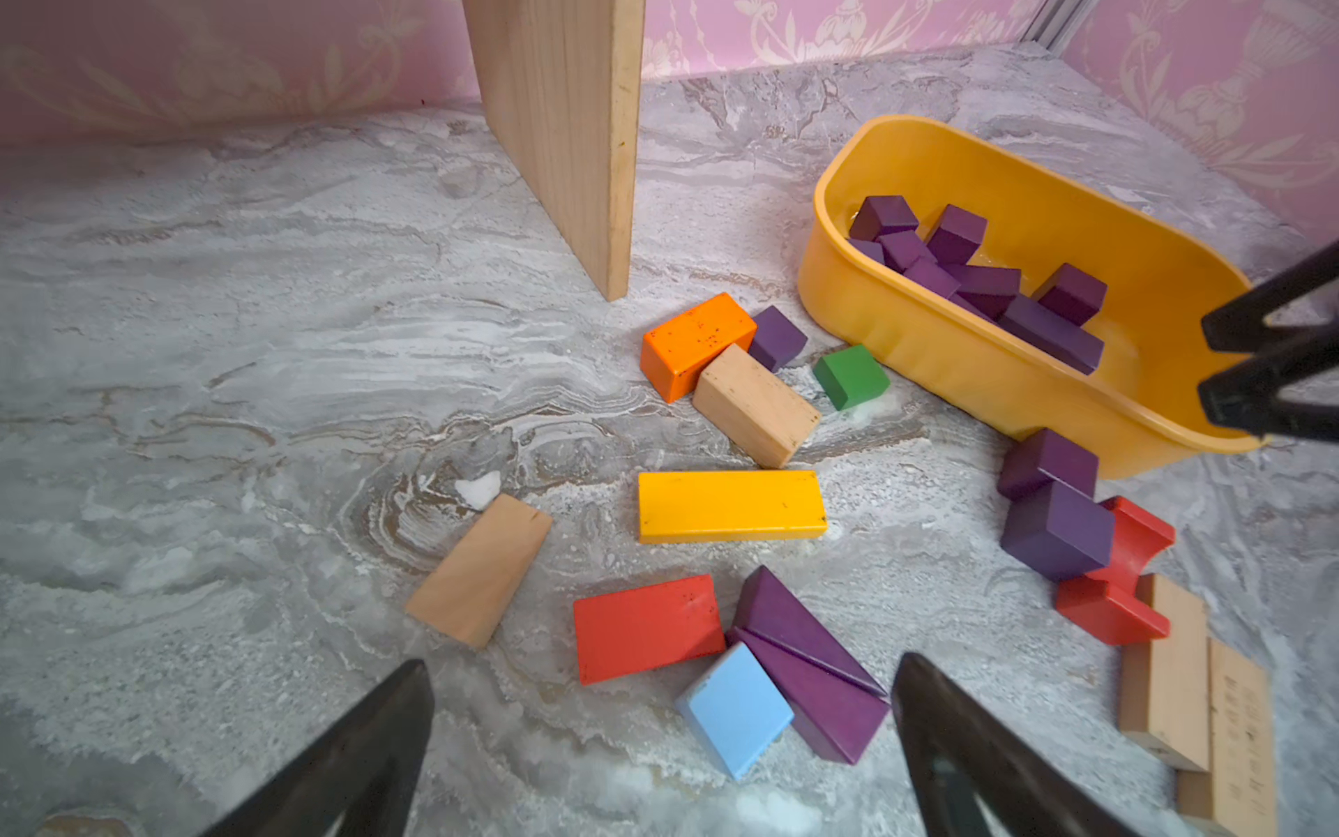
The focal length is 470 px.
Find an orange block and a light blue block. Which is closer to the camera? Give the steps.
Orange block: at (697, 341), depth ≈ 25.2 cm
Light blue block: at (731, 706), depth ≈ 17.1 cm
Comparison: 17.1 < 25.2
Closer to the camera: light blue block
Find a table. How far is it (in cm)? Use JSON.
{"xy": [217, 363], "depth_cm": 24.6}
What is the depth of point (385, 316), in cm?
27.3
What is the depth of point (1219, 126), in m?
0.504
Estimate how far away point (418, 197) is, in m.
0.323
